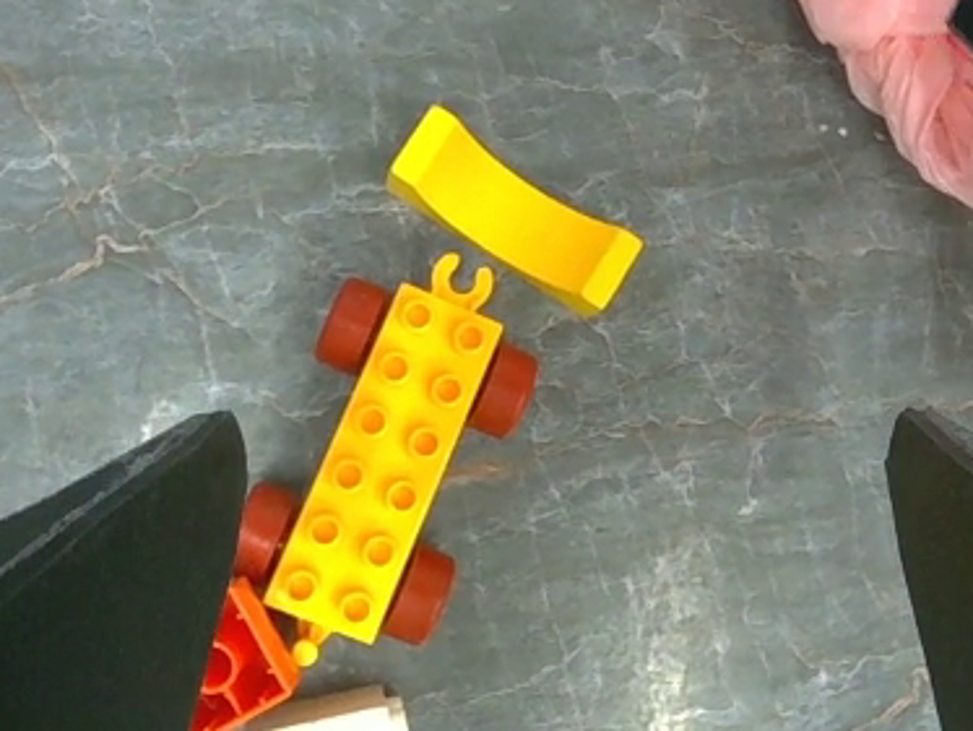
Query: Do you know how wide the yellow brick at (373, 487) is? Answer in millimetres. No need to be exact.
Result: 32 mm
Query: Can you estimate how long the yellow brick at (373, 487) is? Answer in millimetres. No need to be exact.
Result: 99 mm
